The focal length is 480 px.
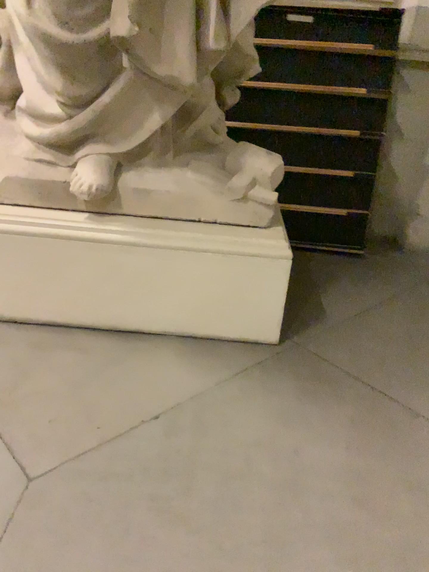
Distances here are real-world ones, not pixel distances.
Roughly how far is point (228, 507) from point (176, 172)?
1328 mm

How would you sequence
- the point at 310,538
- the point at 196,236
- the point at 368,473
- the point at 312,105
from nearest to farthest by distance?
the point at 310,538 → the point at 368,473 → the point at 196,236 → the point at 312,105

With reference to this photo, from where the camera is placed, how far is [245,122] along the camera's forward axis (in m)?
3.13

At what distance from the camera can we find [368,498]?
4.69 ft

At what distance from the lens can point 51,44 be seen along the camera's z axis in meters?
1.62

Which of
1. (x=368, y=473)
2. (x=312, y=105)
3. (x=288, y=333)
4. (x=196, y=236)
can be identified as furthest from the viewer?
(x=312, y=105)

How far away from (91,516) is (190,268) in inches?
40.4

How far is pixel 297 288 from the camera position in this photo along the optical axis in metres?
2.70

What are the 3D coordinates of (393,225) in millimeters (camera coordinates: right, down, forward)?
(1339, -403, 3541)

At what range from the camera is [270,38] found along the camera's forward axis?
3.03 m

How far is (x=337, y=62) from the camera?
10.2 feet

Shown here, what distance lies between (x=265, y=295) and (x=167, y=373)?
0.54m

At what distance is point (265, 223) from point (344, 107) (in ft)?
5.13

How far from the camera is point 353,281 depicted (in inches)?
113

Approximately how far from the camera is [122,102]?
1.79 m

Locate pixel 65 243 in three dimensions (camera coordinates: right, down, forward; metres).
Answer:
(-0.63, -0.15, 2.01)

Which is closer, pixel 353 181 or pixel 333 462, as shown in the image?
pixel 333 462

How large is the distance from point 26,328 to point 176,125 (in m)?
1.14

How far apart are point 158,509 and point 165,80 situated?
1333mm

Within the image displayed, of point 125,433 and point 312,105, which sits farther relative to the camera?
point 312,105

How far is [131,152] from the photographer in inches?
80.9

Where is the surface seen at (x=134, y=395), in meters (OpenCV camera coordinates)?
(-0.30, 0.43, 1.77)
